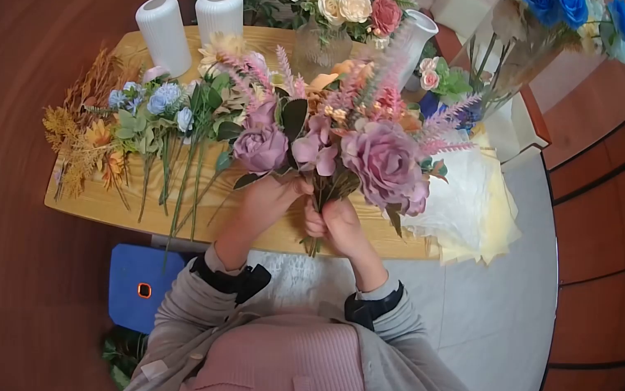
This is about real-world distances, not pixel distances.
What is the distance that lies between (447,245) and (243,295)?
41.4cm

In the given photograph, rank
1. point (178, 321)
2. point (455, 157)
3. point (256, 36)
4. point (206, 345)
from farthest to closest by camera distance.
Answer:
point (256, 36) > point (455, 157) > point (178, 321) > point (206, 345)

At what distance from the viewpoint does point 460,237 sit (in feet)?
1.47

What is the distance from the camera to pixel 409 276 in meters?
1.27

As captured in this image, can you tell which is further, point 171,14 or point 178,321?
point 171,14

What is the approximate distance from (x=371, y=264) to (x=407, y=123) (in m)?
0.22

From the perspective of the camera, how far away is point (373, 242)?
464 millimetres

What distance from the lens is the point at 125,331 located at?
637mm

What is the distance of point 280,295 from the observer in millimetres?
484

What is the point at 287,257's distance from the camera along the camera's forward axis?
1.954 ft

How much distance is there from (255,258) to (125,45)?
758 mm

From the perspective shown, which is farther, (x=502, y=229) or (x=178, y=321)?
(x=502, y=229)

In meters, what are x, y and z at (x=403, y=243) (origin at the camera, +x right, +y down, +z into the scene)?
(0.181, 0.095, 0.473)

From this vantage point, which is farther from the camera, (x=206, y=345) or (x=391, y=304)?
(x=391, y=304)

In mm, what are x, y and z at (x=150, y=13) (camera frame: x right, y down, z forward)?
(-311, -352, 318)

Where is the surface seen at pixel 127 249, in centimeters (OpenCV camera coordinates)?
(-57.6, 17.5, 62.6)

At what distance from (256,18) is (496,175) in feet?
4.96

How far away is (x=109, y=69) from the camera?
43.5 cm

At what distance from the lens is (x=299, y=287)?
1.746 ft

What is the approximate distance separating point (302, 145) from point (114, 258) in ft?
2.54

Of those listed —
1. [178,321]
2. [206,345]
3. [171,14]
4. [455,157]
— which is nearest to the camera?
[206,345]

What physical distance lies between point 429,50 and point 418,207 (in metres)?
0.60

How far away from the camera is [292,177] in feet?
0.93
